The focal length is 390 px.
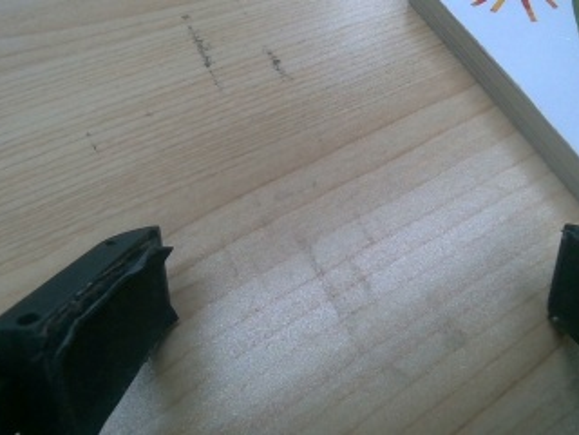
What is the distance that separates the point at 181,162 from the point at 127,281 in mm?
55

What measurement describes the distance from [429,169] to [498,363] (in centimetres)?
5.5

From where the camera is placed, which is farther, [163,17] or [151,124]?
[163,17]

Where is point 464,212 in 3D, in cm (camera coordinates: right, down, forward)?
(4.8, -0.1, 10.6)

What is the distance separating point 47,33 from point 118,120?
53 millimetres

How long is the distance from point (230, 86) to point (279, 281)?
69mm

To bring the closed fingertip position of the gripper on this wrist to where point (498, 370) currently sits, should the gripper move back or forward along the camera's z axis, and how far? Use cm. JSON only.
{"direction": "back", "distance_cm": 2.5}

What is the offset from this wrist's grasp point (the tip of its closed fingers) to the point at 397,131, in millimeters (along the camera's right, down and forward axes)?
(16, -34, 7)

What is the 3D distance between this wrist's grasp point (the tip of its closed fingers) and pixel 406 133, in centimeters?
3.9

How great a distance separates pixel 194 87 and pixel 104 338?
0.296ft

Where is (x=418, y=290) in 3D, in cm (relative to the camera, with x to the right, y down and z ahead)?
(3.3, 1.9, 9.7)

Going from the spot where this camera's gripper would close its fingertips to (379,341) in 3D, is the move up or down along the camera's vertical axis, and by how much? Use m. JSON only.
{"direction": "down", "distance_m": 0.022}

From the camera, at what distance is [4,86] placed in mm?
138

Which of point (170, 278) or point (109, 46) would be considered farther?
point (109, 46)

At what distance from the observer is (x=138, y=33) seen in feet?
0.48

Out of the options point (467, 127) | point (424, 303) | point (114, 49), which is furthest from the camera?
point (114, 49)

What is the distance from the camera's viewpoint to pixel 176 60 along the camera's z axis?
0.454 feet

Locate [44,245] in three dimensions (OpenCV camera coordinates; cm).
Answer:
(-6.6, 0.8, 11.1)

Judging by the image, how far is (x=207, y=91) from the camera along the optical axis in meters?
0.13

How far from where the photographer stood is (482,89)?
124mm

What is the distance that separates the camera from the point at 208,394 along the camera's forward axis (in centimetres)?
9.1

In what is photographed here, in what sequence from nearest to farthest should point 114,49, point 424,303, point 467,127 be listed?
point 424,303, point 467,127, point 114,49

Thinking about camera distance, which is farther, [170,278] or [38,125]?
[38,125]

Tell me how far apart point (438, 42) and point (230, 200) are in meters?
0.09

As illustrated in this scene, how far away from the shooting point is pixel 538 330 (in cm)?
9.1

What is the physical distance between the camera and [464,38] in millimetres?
123

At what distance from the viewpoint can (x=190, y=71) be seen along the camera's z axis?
136 mm
